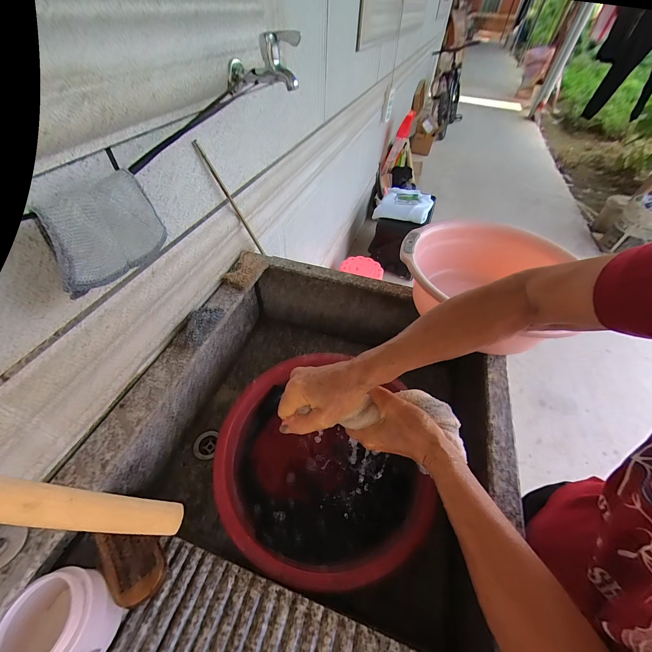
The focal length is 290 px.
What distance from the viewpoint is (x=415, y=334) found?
0.300m

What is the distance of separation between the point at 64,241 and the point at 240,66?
0.405 m

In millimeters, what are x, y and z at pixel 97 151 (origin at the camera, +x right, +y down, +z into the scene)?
(-265, -202, 335)

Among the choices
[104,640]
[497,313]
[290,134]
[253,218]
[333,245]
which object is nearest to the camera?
[497,313]

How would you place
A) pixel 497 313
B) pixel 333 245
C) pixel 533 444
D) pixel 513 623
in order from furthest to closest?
pixel 333 245 > pixel 533 444 > pixel 497 313 > pixel 513 623

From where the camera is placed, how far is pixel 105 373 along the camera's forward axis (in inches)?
16.40

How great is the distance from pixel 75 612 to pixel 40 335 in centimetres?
31.2

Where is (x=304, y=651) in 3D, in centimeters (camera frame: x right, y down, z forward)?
(-2.4, 36.6, 32.4)

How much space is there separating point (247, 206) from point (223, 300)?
21.8 cm

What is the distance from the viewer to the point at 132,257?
0.337 metres

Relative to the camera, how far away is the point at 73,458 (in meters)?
0.399

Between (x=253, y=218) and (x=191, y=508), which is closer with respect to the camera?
(x=191, y=508)

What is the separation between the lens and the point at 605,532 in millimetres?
231

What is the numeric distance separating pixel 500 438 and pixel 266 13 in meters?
0.818

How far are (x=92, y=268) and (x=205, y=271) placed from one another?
0.893ft

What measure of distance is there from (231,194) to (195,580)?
24.93 inches

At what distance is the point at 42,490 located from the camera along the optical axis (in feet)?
0.581

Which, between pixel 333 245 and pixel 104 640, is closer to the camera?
pixel 104 640

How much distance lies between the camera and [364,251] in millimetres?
2282

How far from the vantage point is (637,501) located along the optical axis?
0.669ft

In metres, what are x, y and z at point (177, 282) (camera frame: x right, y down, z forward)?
(-0.254, -0.075, 0.493)

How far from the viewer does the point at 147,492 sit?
537mm
